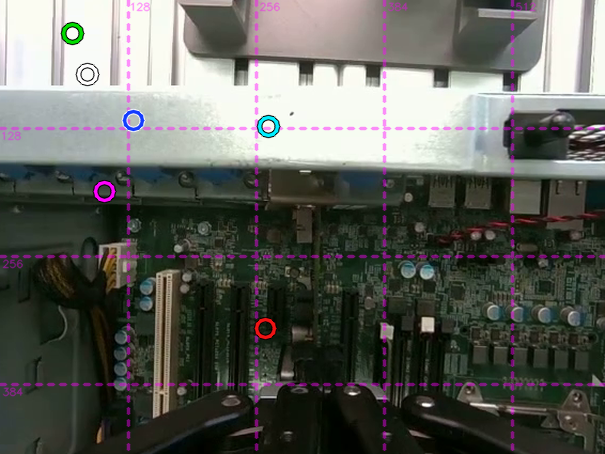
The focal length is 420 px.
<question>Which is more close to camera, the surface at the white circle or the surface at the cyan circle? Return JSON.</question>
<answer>{"value": "surface at the cyan circle"}</answer>
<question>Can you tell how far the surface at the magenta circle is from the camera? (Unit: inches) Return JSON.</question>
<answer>{"value_in": 5.1}</answer>
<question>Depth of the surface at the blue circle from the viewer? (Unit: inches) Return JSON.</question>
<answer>{"value_in": 3.4}</answer>
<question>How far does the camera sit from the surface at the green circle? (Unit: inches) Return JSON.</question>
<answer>{"value_in": 10.0}</answer>
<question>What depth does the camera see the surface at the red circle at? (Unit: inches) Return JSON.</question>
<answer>{"value_in": 9.4}</answer>
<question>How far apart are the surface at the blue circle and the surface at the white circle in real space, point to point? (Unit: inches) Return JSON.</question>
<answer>{"value_in": 8.1}</answer>
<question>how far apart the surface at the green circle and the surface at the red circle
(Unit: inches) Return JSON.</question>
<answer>{"value_in": 8.5}</answer>
